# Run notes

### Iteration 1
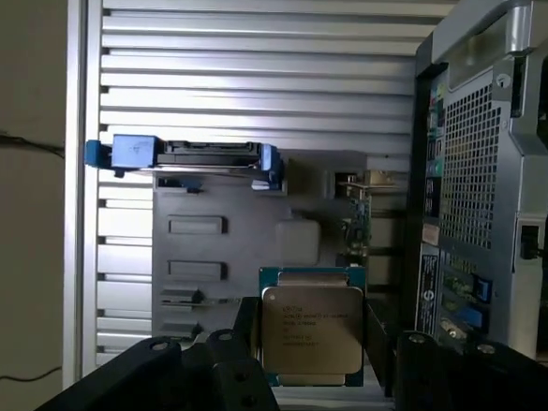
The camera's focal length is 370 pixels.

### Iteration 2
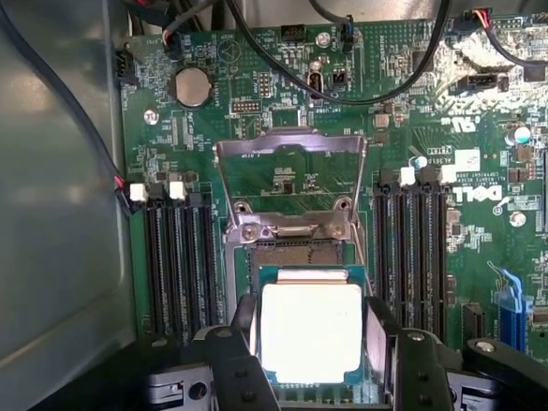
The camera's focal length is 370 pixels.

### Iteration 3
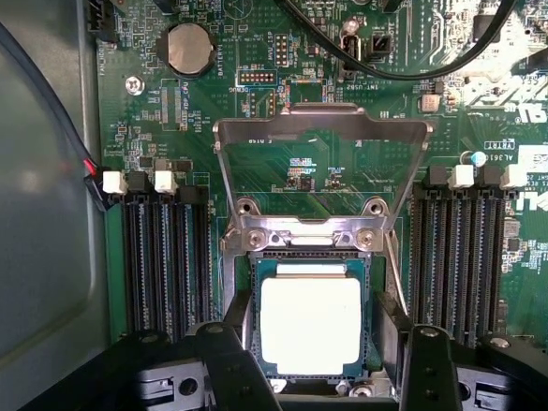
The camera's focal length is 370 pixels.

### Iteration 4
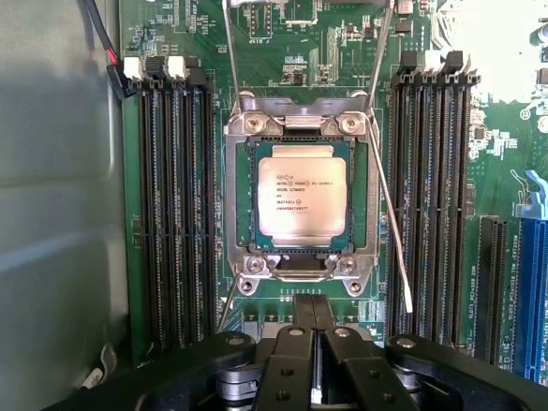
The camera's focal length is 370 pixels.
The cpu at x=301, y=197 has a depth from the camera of 7.1 inches.
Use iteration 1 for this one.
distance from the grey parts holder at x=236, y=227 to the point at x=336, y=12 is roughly 9.5 inches
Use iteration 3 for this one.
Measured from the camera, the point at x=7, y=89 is 4.5 inches away.
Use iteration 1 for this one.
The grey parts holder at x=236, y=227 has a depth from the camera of 14.8 inches.
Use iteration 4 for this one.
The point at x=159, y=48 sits 7.3 inches from the camera.
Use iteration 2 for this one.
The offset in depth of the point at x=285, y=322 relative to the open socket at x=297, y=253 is -2.3 inches.
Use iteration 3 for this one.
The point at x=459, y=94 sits 6.0 inches from the camera.
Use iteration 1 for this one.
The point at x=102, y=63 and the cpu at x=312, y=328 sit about 14.4 inches from each other.
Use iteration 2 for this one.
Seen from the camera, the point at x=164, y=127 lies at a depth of 8.0 inches.
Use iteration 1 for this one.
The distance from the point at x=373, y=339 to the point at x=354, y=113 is 11.3 inches.
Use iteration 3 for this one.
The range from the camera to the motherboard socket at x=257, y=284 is 6.3 inches.
